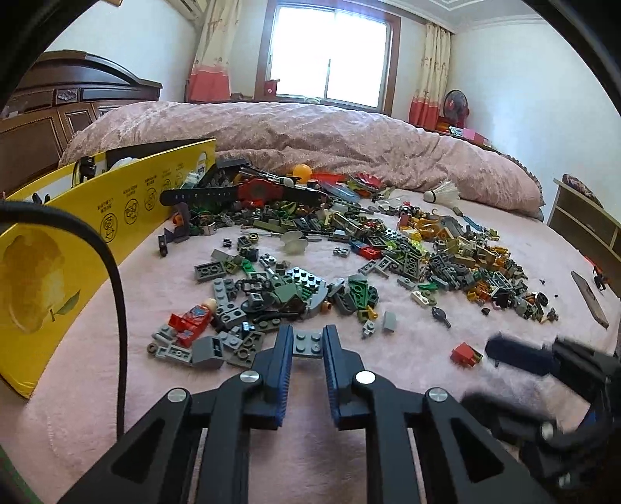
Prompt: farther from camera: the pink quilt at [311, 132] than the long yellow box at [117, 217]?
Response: yes

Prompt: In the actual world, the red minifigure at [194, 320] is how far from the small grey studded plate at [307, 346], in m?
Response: 0.071 m

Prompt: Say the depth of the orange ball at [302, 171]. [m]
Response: 0.457 m

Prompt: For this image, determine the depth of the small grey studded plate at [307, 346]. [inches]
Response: 4.6 in

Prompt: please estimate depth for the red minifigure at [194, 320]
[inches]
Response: 5.2 in

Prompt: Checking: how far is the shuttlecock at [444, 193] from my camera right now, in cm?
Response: 46.1 cm

